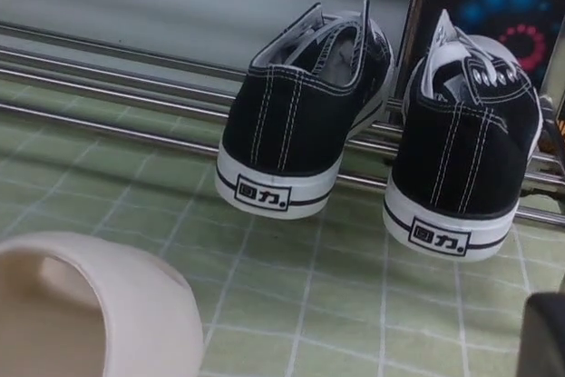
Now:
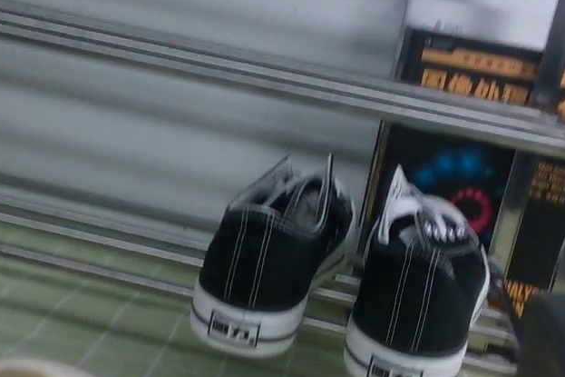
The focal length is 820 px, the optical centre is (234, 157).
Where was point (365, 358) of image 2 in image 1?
[406, 220]
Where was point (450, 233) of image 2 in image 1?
[500, 78]
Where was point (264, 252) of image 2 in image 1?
[293, 112]
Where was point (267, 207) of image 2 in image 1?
[295, 63]
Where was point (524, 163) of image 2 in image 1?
out of view
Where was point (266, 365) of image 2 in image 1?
[296, 222]
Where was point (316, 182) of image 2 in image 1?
[350, 30]
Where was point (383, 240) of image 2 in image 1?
[426, 93]
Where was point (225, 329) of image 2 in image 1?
[253, 192]
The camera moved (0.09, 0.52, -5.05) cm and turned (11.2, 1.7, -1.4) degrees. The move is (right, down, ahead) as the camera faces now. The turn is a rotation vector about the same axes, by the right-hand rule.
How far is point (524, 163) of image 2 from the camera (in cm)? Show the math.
In image 1: out of view, so can't triangulate
Depth by eye: about 67.4 cm
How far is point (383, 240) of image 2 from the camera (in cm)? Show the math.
In image 1: (426, 93)
Lens distortion: small
With the camera's turn undone = (426, 93) rotated by (-11.2, -1.7, 1.4) degrees = (401, 258)
Parallax in x = 401 - 383 = 18 px
Pixels from centre = 401 - 234 = 167 px
Depth = (focal length * move right - pixels from centre * move ahead) / parallax = (820 * 0.09 - 167 * (-5.05)) / 18 = (73.8 - (-843.35)) / 18 = 917.15 / 18 = 51.0 cm
